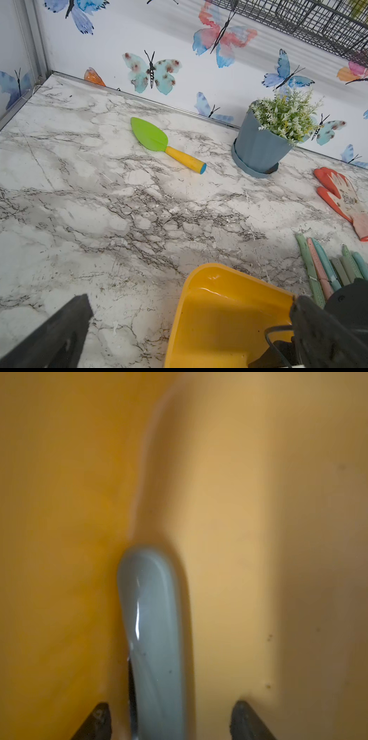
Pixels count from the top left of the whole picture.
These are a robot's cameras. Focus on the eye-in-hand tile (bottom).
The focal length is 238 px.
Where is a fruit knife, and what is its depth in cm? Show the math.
Location: (152, 636)
Edge pixels: (129, 674), (184, 669)
Apparent size = sqrt((184 - 129)^2 + (674 - 669)^2) = 55 px
Real size ≈ 2.2 cm
Distance from the camera = focal length * real size / apparent size = 238 * 2.2 / 55 = 9.5 cm
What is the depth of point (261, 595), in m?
0.091
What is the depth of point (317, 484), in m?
0.086
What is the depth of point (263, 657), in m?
0.093
